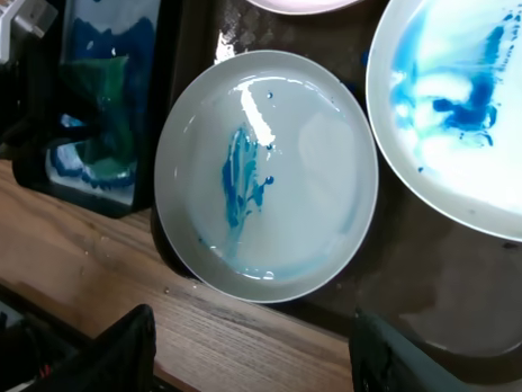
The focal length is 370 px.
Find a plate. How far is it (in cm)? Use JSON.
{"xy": [267, 159], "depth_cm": 28.3}
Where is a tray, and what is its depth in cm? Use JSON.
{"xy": [482, 295], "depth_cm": 21.9}
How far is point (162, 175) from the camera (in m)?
0.31
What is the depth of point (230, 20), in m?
0.30
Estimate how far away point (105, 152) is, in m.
0.34
